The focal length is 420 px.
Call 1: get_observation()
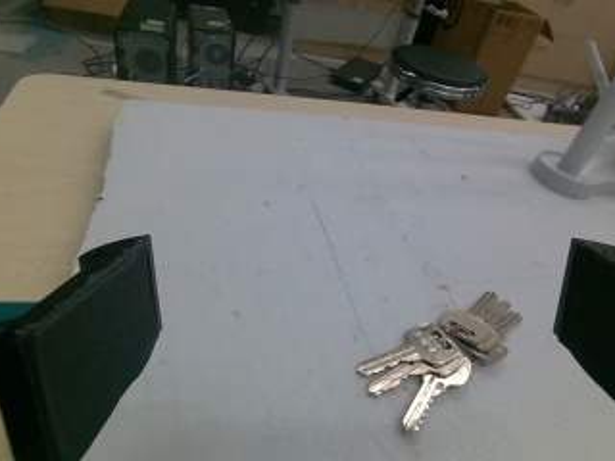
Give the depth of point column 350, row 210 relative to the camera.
28.3cm.

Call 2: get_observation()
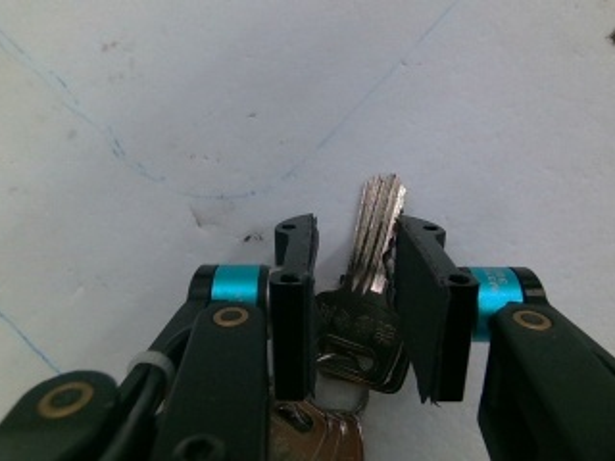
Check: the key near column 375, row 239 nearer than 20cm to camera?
Yes.

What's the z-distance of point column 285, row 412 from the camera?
10.3cm.

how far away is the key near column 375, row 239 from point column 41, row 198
9.1cm.

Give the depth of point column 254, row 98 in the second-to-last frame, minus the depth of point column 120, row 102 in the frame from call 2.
31.2cm.

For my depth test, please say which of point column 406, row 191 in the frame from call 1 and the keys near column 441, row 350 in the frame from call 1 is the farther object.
Point column 406, row 191 in the frame from call 1.

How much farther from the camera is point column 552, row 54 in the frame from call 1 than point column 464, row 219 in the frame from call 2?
246.5cm.

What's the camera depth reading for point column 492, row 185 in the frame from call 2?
11.2cm.

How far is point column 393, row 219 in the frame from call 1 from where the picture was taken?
28.5cm.

